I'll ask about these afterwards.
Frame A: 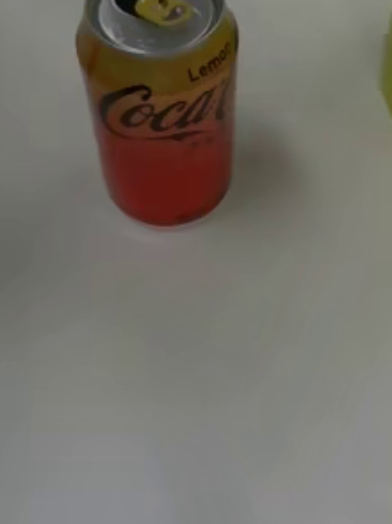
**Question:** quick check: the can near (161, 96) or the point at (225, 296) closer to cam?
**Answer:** the can near (161, 96)

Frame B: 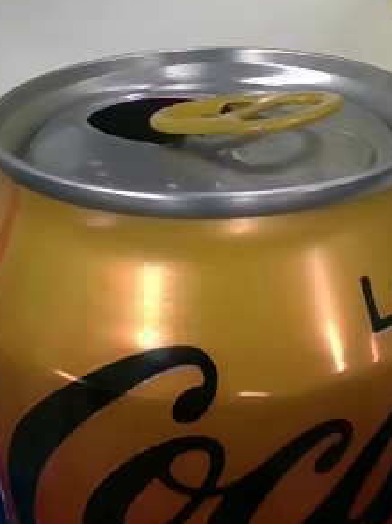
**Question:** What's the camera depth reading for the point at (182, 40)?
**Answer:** approximately 41.8 cm

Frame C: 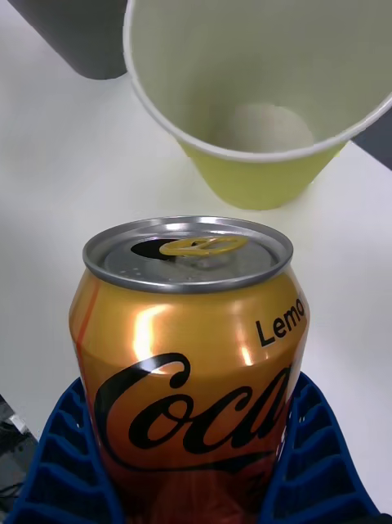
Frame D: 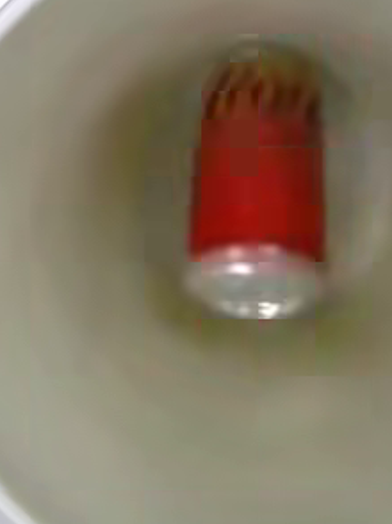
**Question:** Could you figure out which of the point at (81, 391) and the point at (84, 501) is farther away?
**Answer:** the point at (81, 391)

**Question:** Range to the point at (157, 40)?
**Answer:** approximately 27.0 cm

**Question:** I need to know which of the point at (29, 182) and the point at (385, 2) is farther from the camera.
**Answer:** the point at (29, 182)

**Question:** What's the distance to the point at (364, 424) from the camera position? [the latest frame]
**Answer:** approximately 27.9 cm

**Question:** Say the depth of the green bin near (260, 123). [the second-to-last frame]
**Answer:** approximately 43.7 cm

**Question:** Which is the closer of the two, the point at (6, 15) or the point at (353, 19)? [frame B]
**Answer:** the point at (353, 19)

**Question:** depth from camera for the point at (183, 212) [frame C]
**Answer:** approximately 46.0 cm

